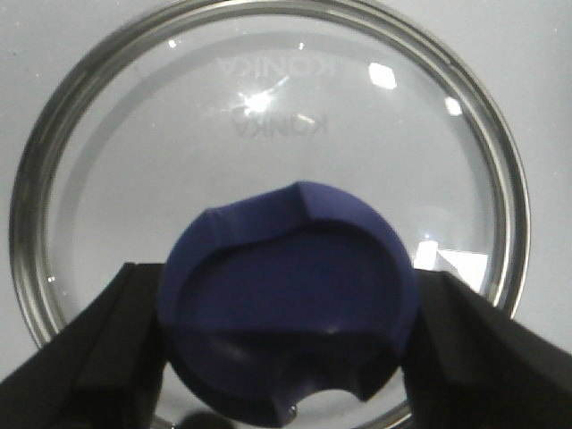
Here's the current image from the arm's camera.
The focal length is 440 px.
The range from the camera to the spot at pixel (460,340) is 3.4in.
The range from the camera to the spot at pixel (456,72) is 6.0in.
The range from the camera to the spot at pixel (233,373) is 3.3in.
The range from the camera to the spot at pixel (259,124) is 6.2in.
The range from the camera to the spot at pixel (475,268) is 6.5in.
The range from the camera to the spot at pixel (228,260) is 3.2in.
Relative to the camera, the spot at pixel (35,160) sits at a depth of 6.0in.
